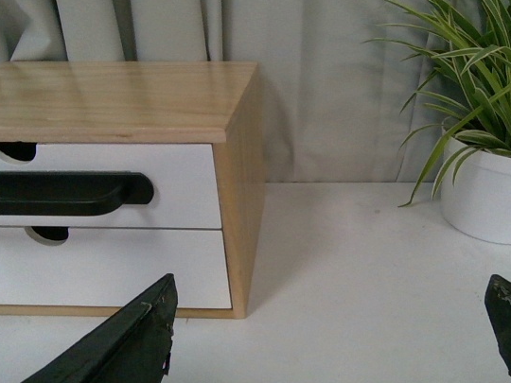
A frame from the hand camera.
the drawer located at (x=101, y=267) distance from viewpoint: 0.357 m
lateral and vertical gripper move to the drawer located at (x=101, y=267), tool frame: 0.191 m left, 0.166 m down
